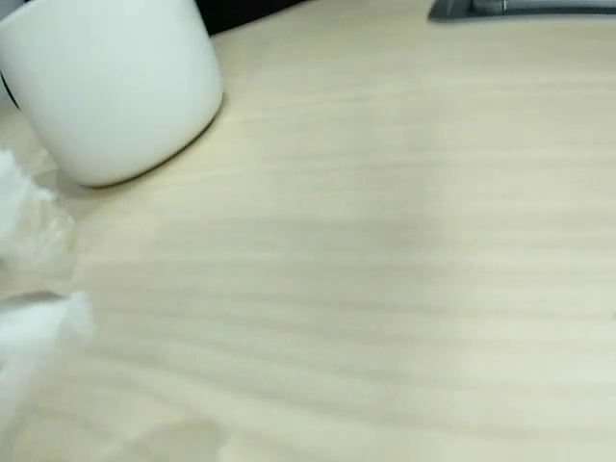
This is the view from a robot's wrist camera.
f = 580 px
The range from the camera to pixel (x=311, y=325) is 118 millimeters.
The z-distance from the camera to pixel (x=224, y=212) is 162 millimeters.
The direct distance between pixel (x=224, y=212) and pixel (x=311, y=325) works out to 58 millimeters.
